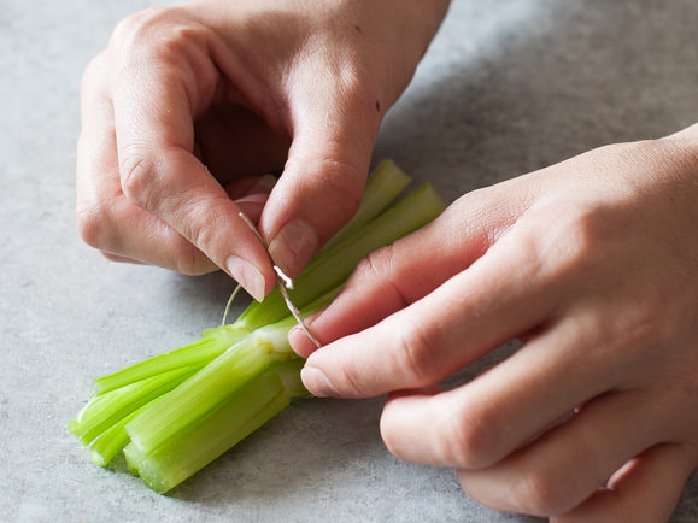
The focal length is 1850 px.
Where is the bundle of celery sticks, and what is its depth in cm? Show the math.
Position in the image: (238, 358)
Edge pixels: (99, 464), (429, 186)
Size in the image = √((429 − 99)² + (464 − 186)²) = 431 px
Actual size ≈ 11.5 cm
Depth = focal length × actual size / size in the image = 1850 × 11.5 / 431 = 49.4 cm
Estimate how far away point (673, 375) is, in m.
0.460
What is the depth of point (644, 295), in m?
0.458
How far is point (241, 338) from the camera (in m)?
0.506
